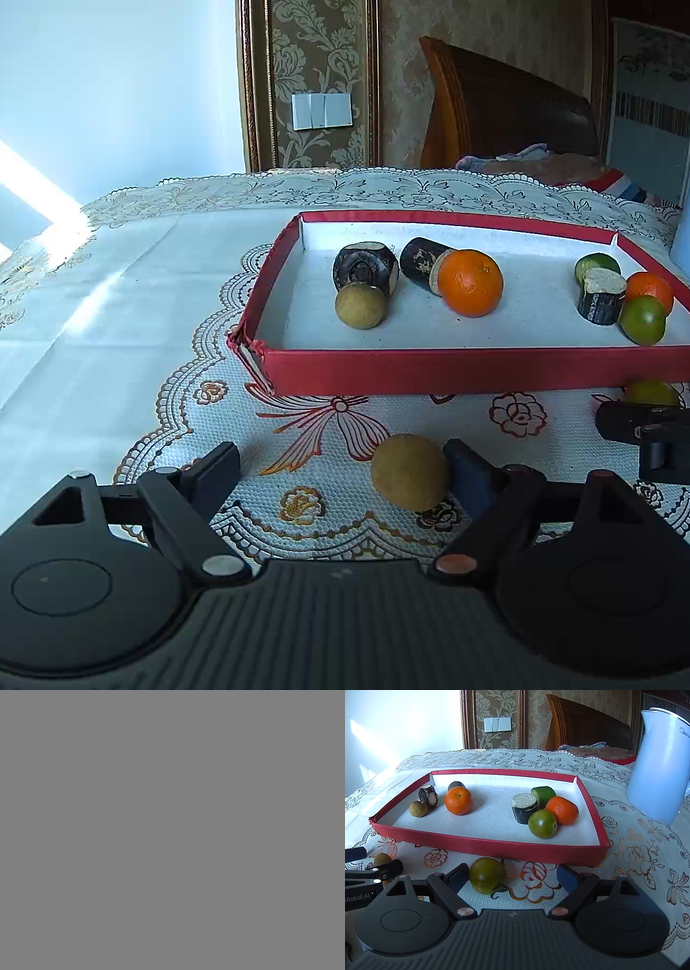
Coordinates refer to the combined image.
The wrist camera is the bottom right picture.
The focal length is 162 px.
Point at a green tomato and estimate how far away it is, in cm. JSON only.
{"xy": [488, 875], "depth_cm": 12.9}
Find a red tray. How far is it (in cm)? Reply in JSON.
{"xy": [496, 845], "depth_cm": 15.3}
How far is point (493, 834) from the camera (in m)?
0.203
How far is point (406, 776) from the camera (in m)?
0.412
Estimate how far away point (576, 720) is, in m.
1.016
